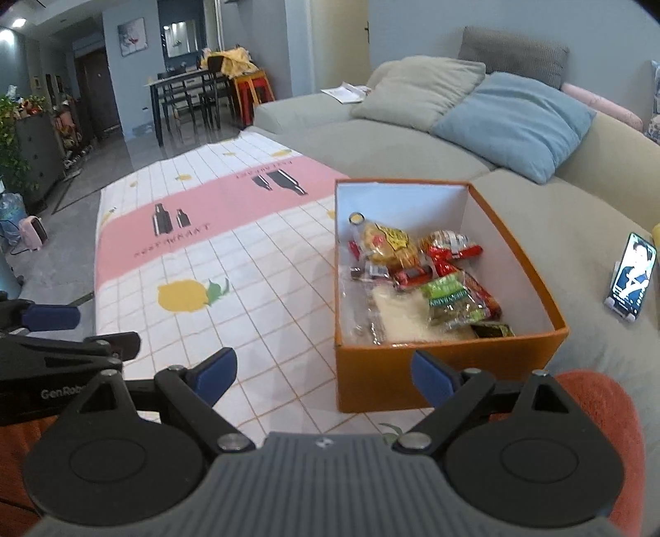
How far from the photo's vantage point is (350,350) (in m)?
0.226

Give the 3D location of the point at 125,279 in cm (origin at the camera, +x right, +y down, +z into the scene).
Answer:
(-36.9, 0.1, 48.0)

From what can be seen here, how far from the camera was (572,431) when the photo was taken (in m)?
0.048

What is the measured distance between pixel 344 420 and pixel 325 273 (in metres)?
0.231

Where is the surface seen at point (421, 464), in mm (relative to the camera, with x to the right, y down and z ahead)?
(18, 35, 48)

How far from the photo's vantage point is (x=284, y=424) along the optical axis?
0.963ft

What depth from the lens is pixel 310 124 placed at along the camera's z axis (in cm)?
119.3

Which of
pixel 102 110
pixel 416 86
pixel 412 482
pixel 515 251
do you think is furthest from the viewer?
pixel 102 110

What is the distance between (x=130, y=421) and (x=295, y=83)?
2991 mm

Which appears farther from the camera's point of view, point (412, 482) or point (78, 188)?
point (78, 188)

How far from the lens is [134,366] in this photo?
344 millimetres

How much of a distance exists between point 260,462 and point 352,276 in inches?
14.32

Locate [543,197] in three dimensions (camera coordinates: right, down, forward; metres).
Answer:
(0.544, -0.204, 0.616)

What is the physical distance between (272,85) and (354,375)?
3188 mm

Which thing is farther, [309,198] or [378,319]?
[309,198]

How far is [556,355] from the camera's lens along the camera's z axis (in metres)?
0.334

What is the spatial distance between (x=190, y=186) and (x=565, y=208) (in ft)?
3.251

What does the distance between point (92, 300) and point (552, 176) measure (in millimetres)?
1773

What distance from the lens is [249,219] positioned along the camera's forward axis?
23.64 inches

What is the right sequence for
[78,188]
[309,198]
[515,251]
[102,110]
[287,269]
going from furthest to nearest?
[102,110], [78,188], [309,198], [287,269], [515,251]

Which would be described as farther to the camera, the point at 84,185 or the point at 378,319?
the point at 84,185

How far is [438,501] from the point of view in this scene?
0.039 metres

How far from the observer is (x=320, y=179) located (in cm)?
73.1
